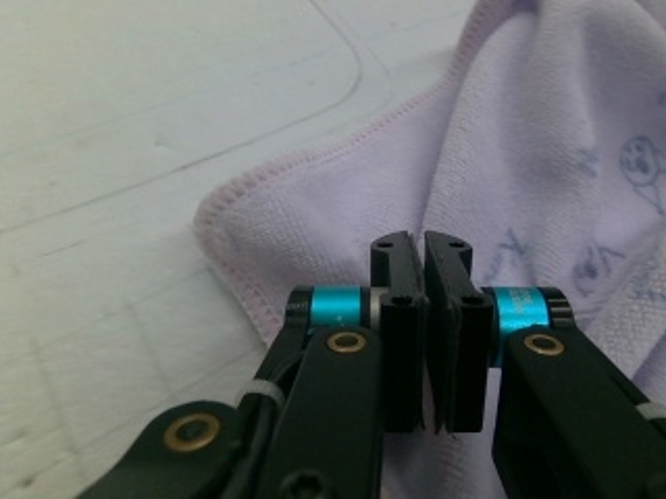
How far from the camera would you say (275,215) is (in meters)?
0.10

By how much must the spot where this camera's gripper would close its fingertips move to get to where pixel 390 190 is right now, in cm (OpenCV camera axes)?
(-0.4, -2.3, 0.7)

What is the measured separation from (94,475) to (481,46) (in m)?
0.15

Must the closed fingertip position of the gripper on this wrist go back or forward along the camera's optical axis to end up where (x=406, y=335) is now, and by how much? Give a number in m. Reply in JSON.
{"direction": "back", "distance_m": 0.036}

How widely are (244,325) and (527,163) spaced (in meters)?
0.08

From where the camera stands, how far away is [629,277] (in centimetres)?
9.9

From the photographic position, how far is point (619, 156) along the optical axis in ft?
0.44

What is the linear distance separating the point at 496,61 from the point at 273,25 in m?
0.08

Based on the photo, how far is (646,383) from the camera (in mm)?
92

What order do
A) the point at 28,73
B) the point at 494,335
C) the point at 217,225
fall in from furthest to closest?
the point at 28,73 > the point at 217,225 > the point at 494,335

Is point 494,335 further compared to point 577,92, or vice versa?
point 577,92

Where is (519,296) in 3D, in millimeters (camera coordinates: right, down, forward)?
(33, 8, 78)

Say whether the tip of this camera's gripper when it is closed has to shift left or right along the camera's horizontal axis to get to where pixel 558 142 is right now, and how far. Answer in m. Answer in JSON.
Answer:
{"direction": "right", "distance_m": 0.040}

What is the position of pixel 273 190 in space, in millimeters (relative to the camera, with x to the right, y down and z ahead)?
(-12, -13, 98)

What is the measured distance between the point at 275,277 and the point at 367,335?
3.1cm

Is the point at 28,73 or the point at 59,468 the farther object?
the point at 28,73

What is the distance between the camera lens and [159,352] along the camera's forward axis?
0.341 ft

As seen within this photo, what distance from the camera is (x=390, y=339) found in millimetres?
77

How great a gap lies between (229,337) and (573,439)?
0.253 ft

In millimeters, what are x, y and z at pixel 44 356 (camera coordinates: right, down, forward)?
(-61, 23, 102)

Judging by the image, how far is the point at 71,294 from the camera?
0.358 feet

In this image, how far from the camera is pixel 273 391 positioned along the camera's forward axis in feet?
0.22

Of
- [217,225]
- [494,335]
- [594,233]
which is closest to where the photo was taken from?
[494,335]

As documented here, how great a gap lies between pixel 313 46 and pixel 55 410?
5.30 inches

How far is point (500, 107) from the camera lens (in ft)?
0.40

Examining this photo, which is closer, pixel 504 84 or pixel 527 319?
pixel 527 319

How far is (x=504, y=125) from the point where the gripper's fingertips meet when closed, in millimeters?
51
